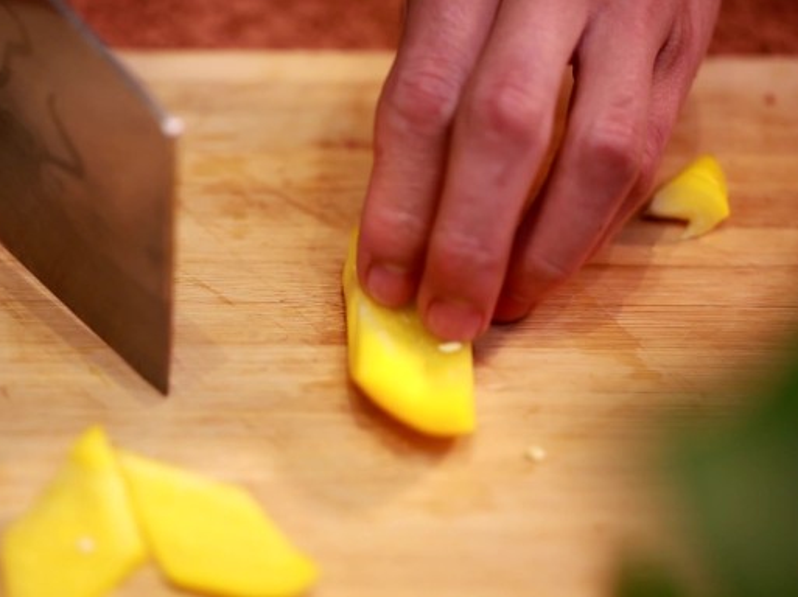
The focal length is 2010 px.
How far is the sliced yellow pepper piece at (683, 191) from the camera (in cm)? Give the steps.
Opposite edges: (647, 214), (715, 158)
Real span ≈ 2.1 cm
Span in pixels = √((715 − 647)² + (214 − 158)²) = 88 px
Depth = focal length × real span ÷ span in pixels = 2010 × 2.1 ÷ 88 = 48.0 cm
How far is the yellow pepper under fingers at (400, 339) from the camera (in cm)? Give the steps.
Opposite edges: (355, 231), (470, 432)
Real span ≈ 5.1 cm
Span in pixels = √((470 − 355)² + (432 − 231)²) = 232 px
Depth = focal length × real span ÷ span in pixels = 2010 × 5.1 ÷ 232 = 44.2 cm
